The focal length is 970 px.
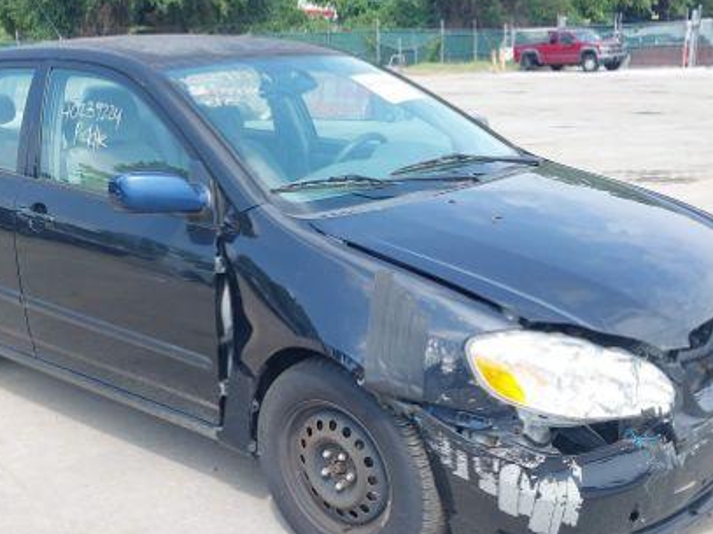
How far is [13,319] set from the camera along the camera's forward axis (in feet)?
13.9

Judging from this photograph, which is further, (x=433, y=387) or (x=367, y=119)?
(x=367, y=119)

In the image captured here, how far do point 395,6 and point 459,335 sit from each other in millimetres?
56876

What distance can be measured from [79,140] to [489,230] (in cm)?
175

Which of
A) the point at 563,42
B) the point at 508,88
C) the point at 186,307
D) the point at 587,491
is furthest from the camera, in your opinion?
the point at 563,42

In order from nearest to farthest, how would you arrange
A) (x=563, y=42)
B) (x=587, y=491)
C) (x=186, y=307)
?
(x=587, y=491), (x=186, y=307), (x=563, y=42)

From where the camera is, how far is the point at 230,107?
3.65 meters

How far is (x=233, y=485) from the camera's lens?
378 cm

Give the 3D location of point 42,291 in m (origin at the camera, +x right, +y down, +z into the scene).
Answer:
(-1.31, 0.10, 4.01)

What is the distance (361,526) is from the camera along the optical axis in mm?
3096

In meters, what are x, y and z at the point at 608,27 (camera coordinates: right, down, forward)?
(12.70, -12.07, 49.96)

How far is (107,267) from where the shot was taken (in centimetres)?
368

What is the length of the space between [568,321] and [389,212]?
815mm

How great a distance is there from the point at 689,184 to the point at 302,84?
7.03 m

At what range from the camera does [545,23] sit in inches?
2227

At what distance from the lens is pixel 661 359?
285 cm

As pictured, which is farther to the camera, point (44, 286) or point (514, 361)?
point (44, 286)

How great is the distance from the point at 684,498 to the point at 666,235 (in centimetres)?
100

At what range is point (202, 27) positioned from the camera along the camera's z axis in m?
43.6

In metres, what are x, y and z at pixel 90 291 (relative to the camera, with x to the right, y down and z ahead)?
(-1.05, 0.10, 3.78)

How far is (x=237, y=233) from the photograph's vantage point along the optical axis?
328 centimetres

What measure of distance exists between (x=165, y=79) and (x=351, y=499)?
1.71 m

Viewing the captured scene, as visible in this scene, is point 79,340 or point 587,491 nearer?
point 587,491
